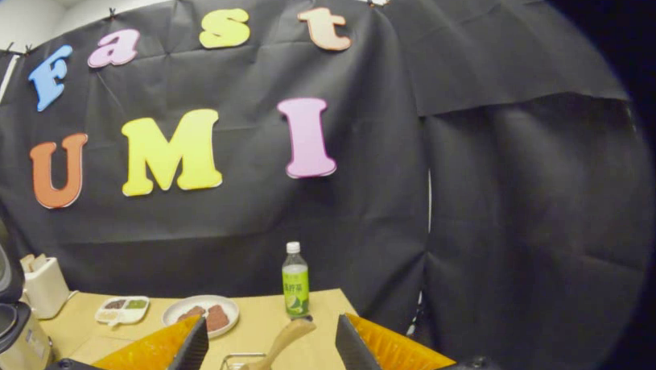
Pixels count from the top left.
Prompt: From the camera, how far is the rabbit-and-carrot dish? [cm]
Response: Rabbit-and-carrot dish not visible.

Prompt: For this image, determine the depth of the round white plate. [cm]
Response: 58.0 centimetres.

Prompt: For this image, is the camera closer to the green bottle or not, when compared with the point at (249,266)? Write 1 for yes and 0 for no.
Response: 1

